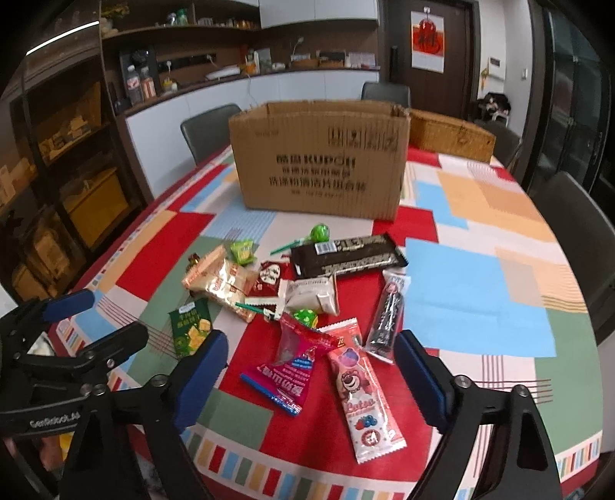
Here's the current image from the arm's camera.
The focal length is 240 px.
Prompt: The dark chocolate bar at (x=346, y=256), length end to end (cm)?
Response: 13.0 cm

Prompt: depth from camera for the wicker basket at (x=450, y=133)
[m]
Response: 0.487 m

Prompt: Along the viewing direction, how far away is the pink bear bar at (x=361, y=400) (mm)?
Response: 162 mm

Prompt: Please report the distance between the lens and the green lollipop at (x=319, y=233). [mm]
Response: 286 mm

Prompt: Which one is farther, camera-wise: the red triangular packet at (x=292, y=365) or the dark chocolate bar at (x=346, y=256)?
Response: the dark chocolate bar

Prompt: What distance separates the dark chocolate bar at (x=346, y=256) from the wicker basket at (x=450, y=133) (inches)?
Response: 20.9 in

